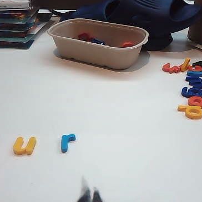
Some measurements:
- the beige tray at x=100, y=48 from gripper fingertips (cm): 35
